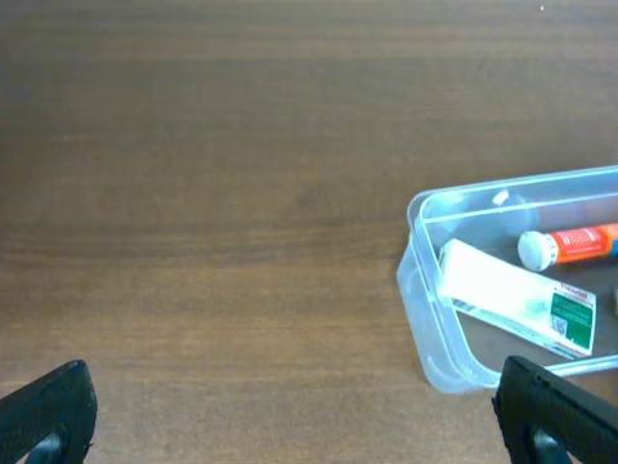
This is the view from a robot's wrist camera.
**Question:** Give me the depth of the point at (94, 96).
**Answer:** The distance from the camera to the point at (94, 96) is 0.462 meters.

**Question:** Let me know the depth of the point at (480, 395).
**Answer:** Measured from the camera, the point at (480, 395) is 0.321 meters away.

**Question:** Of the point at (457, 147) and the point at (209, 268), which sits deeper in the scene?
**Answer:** Looking at the point at (457, 147) and the point at (209, 268), the one further back is the point at (457, 147).

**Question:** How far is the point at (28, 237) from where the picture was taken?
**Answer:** The range from the camera to the point at (28, 237) is 0.369 meters.

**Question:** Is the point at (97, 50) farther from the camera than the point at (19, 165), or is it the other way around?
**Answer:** Of the point at (97, 50) and the point at (19, 165), the one sitting further away is the point at (97, 50).

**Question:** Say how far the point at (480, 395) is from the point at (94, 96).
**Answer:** The segment joining the point at (480, 395) and the point at (94, 96) has a length of 0.485 meters.

